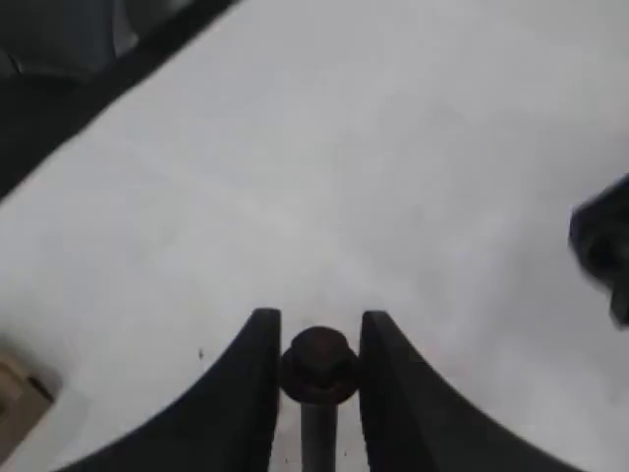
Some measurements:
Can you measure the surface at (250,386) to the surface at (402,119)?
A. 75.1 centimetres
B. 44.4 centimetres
B.

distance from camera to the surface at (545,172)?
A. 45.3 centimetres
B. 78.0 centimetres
A.

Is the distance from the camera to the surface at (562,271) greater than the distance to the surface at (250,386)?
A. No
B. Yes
B.

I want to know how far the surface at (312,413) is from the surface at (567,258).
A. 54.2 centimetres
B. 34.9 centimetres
B.

